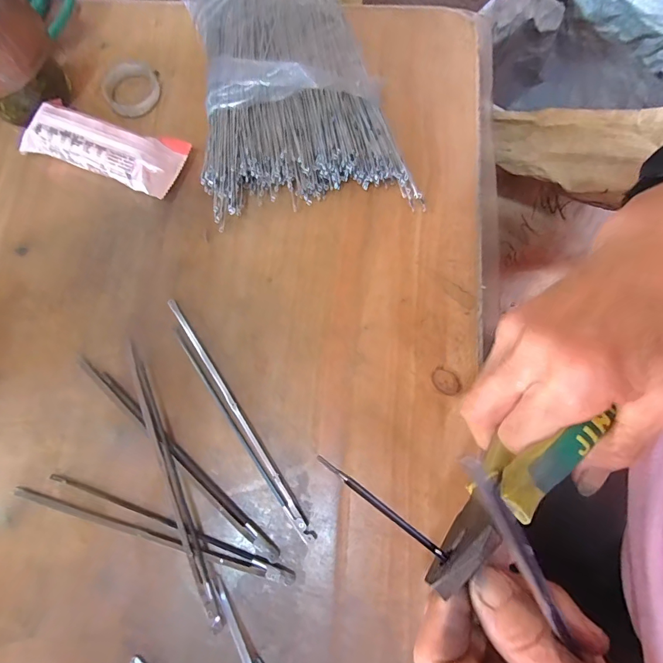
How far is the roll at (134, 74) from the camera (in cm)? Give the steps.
Endpoints: (101, 89), (161, 89)
Real size ≈ 5.0 cm
Size in pixels = 161 - 101 = 60 px
Focal length ≈ 390 px
Depth = focal length · real size / size in pixels = 390 · 5.0 / 60 = 32.5 cm
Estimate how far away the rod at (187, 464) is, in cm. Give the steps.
Endpoints: (81, 357), (277, 559)
Real size ≈ 18.5 cm
Size in pixels = √((277 - 81)² + (559 - 357)²) = 281 px
Depth = focal length · real size / size in pixels = 390 · 18.5 / 281 = 25.7 cm
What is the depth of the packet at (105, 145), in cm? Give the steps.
Endpoints: (30, 122), (180, 173)
Real size ≈ 12.5 cm
Size in pixels = √((180 - 30)² + (173 - 122)²) = 158 px
Depth = focal length · real size / size in pixels = 390 · 12.5 / 158 = 30.9 cm
